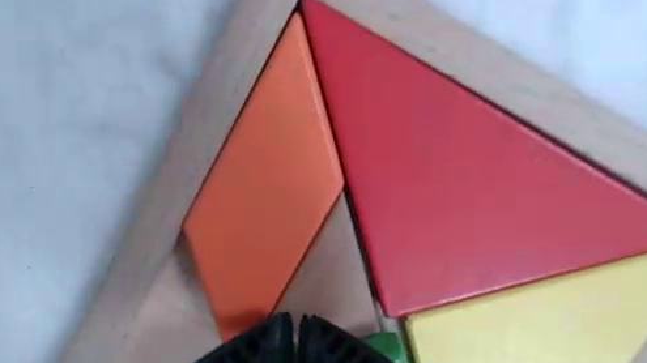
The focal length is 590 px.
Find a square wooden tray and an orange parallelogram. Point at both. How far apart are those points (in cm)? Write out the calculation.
Square wooden tray: at (152, 251), depth ≈ 12.3 cm
Orange parallelogram: at (262, 191), depth ≈ 11.8 cm
Difference across the image ≈ 2.6 cm
Depth difference = 12.3 − 11.8 = 0.5 cm
Straight-line distance = √(difference across the image² + depth difference²) = √(2.6² + 0.5²) = 2.6 cm
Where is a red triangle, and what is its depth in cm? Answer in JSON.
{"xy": [464, 197], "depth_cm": 11.8}
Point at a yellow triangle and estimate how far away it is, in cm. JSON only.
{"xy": [543, 354], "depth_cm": 12.6}
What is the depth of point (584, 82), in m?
0.12
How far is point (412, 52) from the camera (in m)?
0.11
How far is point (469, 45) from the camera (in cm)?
10.9
